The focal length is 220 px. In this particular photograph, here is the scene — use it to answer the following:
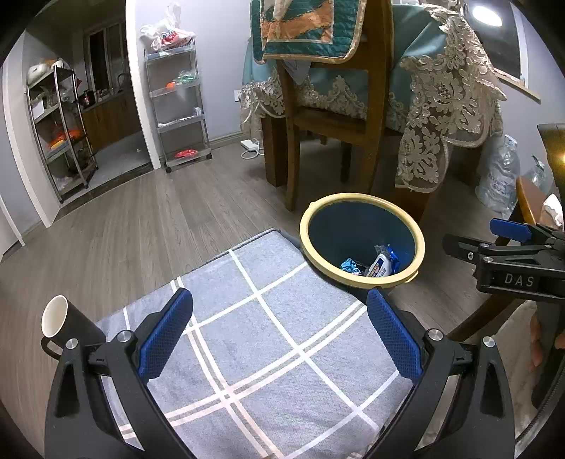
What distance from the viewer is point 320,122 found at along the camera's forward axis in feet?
1.872

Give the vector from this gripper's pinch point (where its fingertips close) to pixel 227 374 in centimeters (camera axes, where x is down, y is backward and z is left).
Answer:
(16.5, -11.8, 7.2)

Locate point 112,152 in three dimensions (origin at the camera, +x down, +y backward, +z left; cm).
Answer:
(-106.3, -214.0, 226.2)

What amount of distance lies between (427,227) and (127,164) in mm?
2318

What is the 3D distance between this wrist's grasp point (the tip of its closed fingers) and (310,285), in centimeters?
23.7

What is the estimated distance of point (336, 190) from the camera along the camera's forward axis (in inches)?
40.12

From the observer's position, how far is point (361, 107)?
0.493 m

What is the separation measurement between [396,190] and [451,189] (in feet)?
3.201

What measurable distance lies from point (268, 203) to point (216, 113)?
0.993 m

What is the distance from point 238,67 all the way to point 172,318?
1.755m

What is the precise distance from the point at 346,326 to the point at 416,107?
424 mm

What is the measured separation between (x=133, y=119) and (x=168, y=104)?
192.2 centimetres

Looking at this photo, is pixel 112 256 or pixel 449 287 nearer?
pixel 449 287

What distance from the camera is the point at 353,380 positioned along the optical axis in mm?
230

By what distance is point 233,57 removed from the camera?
3.920ft

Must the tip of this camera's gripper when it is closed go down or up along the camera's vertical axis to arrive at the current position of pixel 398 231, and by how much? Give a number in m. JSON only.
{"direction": "up", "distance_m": 0.035}

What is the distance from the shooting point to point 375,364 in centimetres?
24.3

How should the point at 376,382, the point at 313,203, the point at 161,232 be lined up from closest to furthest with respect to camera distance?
the point at 376,382, the point at 313,203, the point at 161,232

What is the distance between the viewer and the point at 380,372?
23.2 cm

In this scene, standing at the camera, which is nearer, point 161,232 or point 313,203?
point 313,203

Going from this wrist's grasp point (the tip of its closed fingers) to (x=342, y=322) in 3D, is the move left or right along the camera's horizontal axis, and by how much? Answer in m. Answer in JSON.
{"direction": "right", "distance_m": 0.095}

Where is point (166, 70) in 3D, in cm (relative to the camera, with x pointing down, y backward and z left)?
(-104.3, -97.6, 73.6)

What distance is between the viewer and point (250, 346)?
0.282 metres

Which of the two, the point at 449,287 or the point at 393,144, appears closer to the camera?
the point at 393,144

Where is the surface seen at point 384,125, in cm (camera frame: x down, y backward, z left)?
(-25.3, -43.1, -25.1)

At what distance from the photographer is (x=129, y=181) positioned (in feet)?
4.292

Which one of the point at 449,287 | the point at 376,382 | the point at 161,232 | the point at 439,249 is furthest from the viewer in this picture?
the point at 161,232
